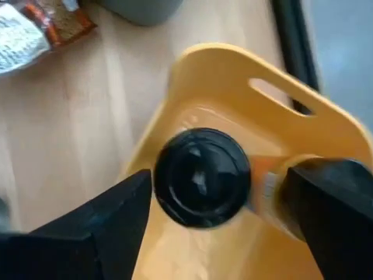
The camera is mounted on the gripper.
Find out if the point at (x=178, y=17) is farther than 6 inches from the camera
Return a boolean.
True

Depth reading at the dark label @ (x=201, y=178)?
As far as I can tell, the dark label @ (x=201, y=178) is 4.3 inches from the camera.

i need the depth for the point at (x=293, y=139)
From the viewpoint of this photo, the point at (x=293, y=139) is 8.0 inches away.

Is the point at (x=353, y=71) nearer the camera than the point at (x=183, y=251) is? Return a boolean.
False

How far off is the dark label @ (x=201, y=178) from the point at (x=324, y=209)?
The straight-line distance between the point at (x=324, y=209) and the dark label @ (x=201, y=178) is 1.9 inches.

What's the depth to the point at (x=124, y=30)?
The point at (x=124, y=30) is at a depth of 8.7 inches.

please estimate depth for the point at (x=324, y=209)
The camera is separated from the point at (x=324, y=209) by 3.1 inches.

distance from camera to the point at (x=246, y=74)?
Measured from the camera, the point at (x=246, y=74) is 6.5 inches away.

